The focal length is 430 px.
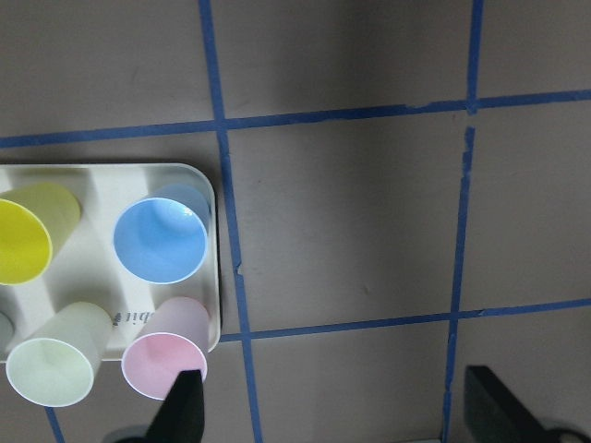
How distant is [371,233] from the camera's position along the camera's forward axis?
45.4 centimetres

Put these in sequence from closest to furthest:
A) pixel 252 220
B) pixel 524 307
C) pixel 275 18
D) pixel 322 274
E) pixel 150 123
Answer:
pixel 275 18 → pixel 150 123 → pixel 252 220 → pixel 322 274 → pixel 524 307

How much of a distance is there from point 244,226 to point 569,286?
0.38 meters

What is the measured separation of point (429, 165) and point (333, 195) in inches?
3.96

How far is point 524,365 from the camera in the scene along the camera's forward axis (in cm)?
53.3

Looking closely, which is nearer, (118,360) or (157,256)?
(157,256)

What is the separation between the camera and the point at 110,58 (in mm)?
376

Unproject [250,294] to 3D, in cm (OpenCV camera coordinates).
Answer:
(-5.2, 7.9, 47.1)

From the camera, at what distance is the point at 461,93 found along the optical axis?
40.8 centimetres

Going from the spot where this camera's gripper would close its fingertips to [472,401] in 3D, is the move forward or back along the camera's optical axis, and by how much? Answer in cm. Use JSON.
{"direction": "back", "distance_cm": 2.2}

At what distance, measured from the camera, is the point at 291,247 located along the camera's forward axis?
0.45 m

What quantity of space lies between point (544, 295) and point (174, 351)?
16.49 inches

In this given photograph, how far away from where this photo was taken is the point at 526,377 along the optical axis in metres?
0.54

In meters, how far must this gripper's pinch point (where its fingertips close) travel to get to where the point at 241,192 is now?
0.29

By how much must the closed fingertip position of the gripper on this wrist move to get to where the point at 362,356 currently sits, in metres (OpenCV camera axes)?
(0.064, 0.102, 0.350)

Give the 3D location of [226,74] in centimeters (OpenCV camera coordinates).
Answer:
(-6.4, -13.5, 38.7)

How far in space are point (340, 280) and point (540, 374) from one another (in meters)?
0.30

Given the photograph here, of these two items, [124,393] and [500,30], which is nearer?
[500,30]

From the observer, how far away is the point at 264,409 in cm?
52.9

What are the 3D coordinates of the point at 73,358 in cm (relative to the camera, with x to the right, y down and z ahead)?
(-21.2, 12.8, 40.4)

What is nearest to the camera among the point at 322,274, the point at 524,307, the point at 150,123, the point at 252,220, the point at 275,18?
the point at 275,18

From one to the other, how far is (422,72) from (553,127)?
14.9 centimetres

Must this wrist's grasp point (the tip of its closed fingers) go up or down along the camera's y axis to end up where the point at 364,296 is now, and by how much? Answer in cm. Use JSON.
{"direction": "down", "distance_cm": 2.5}

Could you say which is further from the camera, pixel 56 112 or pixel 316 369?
pixel 316 369

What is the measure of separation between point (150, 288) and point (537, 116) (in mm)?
430

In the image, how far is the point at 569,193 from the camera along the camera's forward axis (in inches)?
17.80

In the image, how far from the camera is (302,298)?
0.48 m
